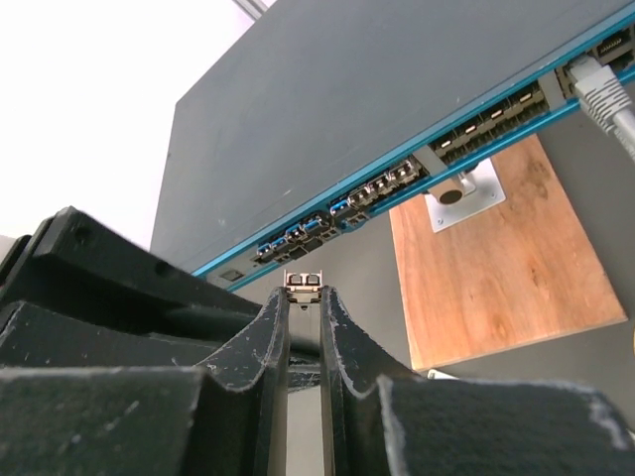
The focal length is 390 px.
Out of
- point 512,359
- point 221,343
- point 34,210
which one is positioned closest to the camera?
point 221,343

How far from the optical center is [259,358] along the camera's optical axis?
0.267ft

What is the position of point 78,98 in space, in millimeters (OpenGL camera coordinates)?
(-424, 253, -683)

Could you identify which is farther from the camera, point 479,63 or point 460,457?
point 479,63

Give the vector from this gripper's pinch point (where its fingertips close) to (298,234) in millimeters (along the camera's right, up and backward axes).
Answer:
(-9, 25, -108)

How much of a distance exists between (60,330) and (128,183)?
0.719m

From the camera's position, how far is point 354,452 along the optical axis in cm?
6.1

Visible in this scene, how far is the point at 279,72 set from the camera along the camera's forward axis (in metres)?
0.338

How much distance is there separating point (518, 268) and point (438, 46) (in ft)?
0.974

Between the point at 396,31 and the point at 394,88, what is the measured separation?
49mm

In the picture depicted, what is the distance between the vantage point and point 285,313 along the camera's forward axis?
0.370 ft

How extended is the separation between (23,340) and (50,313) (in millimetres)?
11

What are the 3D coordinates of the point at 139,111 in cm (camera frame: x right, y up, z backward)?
(-34.2, 24.9, -74.1)

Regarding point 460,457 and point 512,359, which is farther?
point 512,359

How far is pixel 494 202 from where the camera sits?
0.479 meters

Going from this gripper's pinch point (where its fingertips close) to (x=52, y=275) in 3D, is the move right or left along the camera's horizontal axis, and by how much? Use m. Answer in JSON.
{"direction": "left", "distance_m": 0.094}

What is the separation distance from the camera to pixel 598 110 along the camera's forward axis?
16.5 cm

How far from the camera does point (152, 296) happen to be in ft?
0.496

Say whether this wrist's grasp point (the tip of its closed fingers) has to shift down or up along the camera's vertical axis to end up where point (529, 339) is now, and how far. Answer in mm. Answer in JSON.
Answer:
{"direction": "down", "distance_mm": 80}

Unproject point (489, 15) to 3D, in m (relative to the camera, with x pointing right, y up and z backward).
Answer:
(0.089, 0.117, -0.199)

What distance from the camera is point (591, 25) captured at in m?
0.161

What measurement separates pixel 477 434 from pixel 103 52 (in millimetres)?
839

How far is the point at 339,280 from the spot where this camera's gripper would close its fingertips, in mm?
488

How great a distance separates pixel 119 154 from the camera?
743mm

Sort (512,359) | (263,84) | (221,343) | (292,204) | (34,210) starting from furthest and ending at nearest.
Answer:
(34,210), (512,359), (263,84), (292,204), (221,343)

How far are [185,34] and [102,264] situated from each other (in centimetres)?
74.8

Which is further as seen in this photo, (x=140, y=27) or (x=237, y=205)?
(x=140, y=27)
